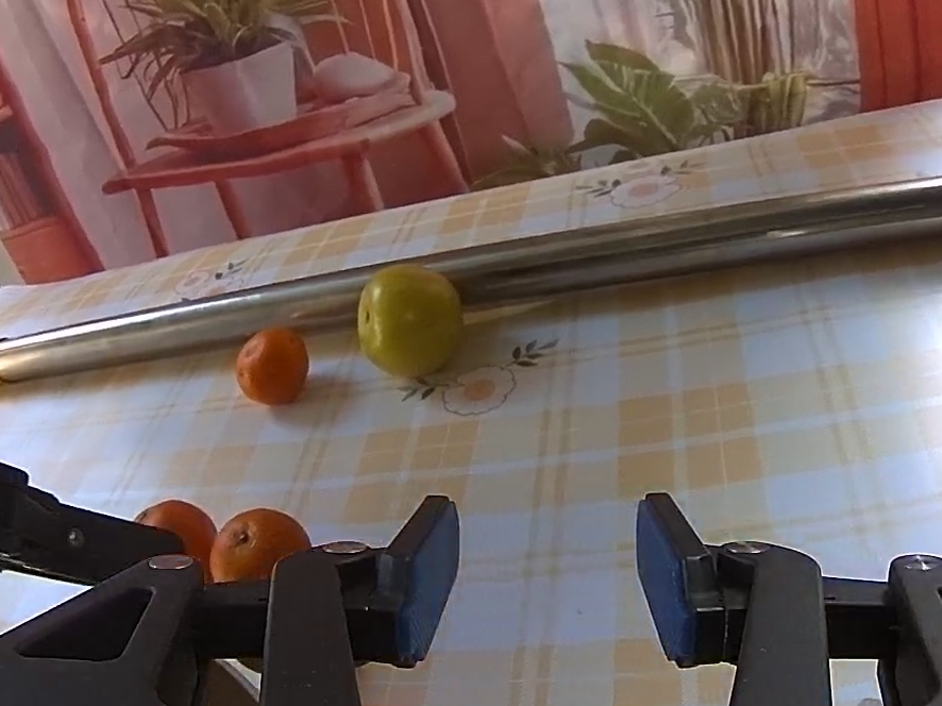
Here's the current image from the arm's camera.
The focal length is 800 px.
### What is the distance between the camera and the yellow fruit at (409, 308)?
A: 32.3cm
B: 46.7cm
A

### Does the yellow fruit at (409, 308) fit in 3cm of space side to side?
A: No
B: Yes
A

### Camera-to-small orange at (273, 362) range?
A: 34.1cm
B: 69.3cm
C: 140.7cm
D: 16.8cm
A

